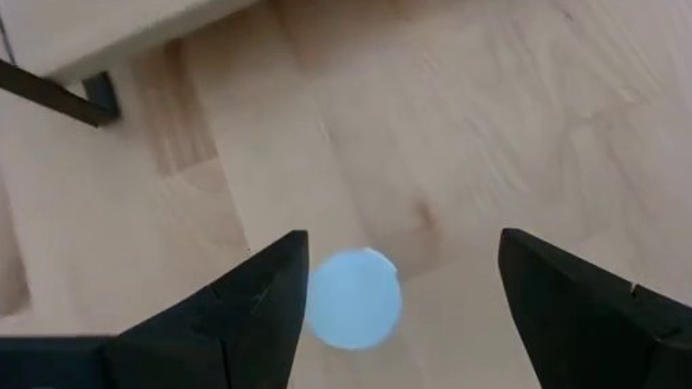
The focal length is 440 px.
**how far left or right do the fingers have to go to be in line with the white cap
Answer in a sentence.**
The side offset from the fingertips to the white cap works out to 0.5 inches to the left.

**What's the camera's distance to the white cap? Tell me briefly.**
The white cap sits 4.6 inches from the camera.

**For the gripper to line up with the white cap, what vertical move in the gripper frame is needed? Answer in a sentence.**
In the tool frame, the up-or-down offset from the tool line to the white cap is 0.7 inches down.

